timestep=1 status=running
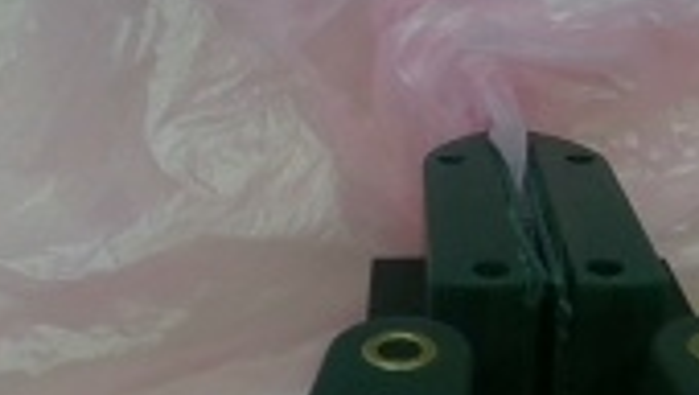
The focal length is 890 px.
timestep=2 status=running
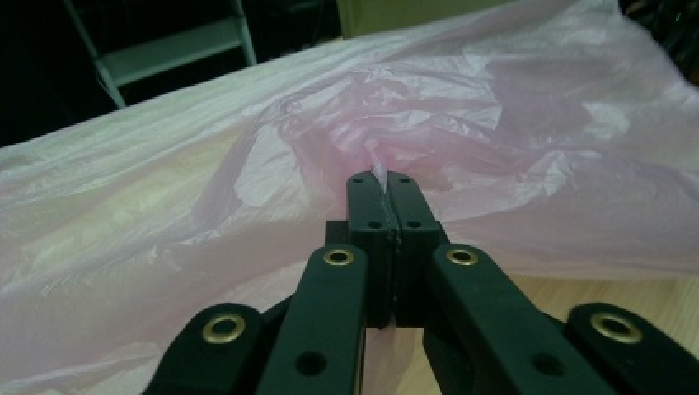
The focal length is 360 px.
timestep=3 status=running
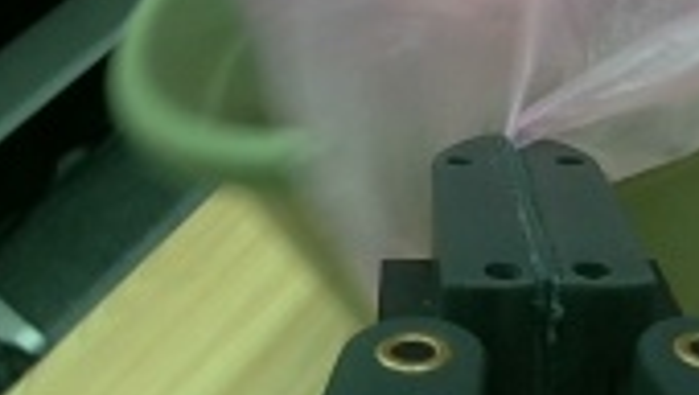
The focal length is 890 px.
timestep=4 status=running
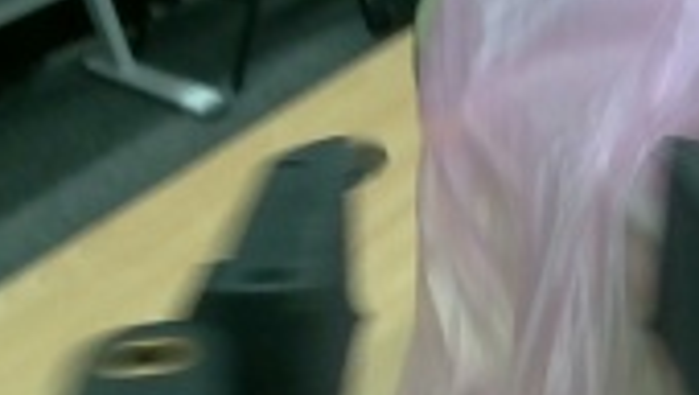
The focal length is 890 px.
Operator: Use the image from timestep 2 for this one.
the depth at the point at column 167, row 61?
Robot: 71.5 inches.
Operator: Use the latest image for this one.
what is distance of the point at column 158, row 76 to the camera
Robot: 83.6 inches.
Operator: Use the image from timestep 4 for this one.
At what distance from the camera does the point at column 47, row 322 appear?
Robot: 18.2 inches.
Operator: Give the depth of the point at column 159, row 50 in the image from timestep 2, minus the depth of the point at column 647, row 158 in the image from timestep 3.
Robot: 65.0 inches.
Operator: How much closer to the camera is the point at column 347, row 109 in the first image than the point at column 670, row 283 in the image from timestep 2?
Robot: 2.6 inches.
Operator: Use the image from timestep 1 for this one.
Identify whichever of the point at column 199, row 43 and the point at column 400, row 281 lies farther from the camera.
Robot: The point at column 199, row 43.
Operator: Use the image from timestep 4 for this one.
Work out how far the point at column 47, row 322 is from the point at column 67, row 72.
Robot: 77.9 inches.
